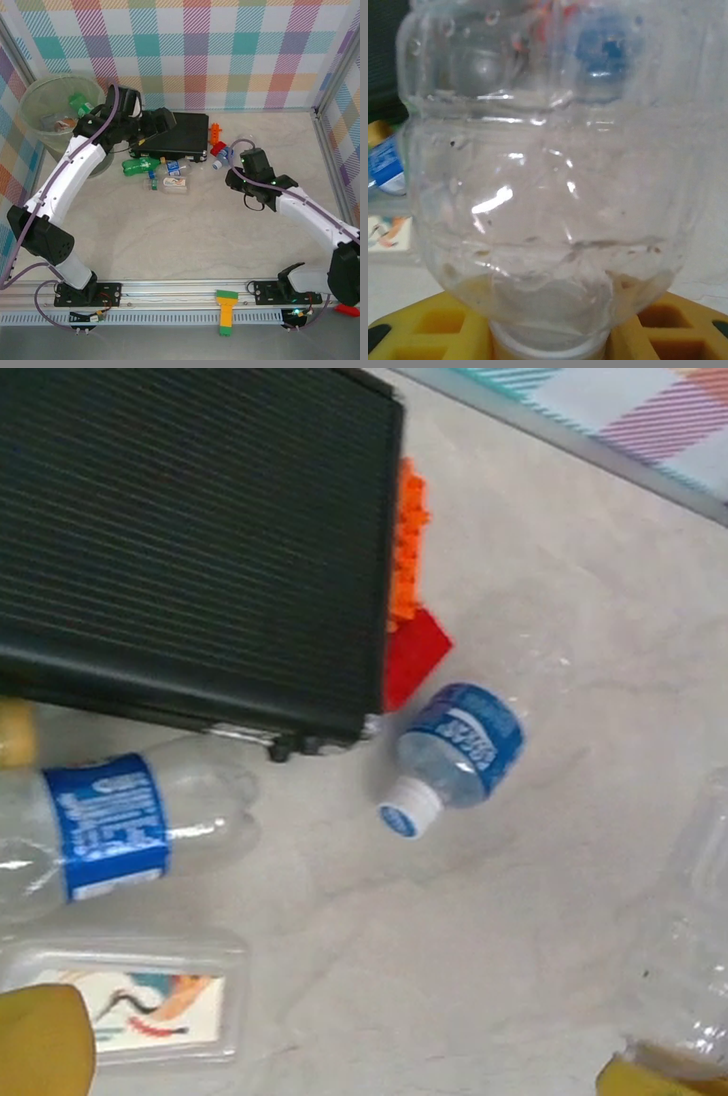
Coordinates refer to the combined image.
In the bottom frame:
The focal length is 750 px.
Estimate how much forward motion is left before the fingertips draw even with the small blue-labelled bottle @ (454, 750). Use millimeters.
300 mm

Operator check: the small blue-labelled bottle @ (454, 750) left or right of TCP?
right

